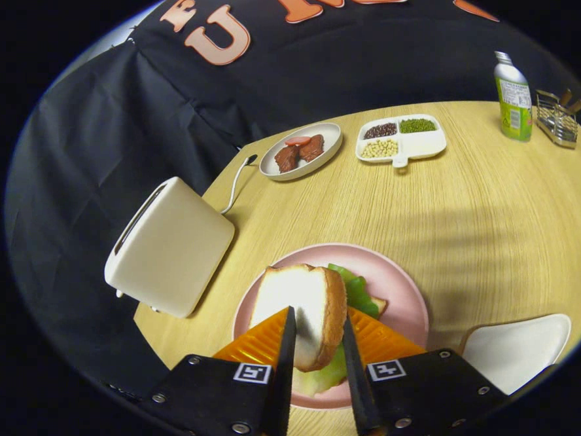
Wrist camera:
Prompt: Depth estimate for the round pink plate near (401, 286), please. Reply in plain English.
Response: Looks like 0.158m.

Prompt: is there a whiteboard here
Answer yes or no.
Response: no

